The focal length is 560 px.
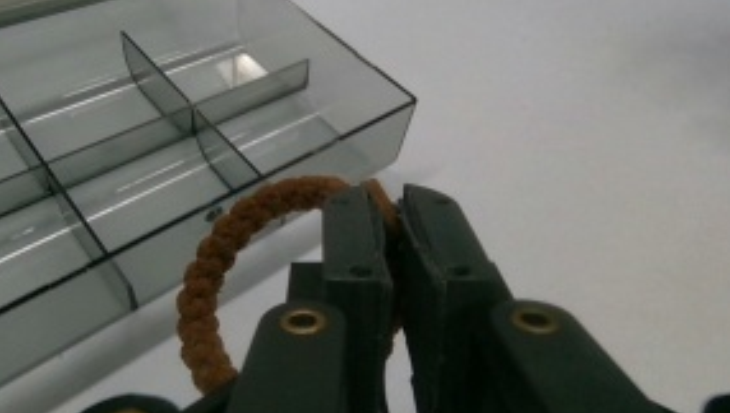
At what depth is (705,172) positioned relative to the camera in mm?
286

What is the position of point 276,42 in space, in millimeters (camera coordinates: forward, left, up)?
(257, 42, 77)

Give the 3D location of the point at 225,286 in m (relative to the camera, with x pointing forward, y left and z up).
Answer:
(0.195, 0.050, -0.029)

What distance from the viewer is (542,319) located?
0.074 meters

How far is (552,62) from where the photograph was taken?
329 mm

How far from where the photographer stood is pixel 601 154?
28.1cm

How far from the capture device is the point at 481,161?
0.261m

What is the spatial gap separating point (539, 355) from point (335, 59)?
18.6cm

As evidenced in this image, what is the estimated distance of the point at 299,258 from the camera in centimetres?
20.8

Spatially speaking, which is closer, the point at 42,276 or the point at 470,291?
the point at 470,291

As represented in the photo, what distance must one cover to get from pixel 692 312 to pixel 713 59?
0.695 ft

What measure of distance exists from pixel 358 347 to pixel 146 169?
167 millimetres

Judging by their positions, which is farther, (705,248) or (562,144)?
(562,144)

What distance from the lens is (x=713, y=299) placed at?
9.18 inches

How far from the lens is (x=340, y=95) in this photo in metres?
0.239

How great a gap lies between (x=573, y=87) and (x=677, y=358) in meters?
0.160

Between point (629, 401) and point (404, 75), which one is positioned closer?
point (629, 401)

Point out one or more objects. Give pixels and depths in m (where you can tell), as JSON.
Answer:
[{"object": "box", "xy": [82, 169], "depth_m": 0.198}, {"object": "brown braided ring", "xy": [215, 263]}]
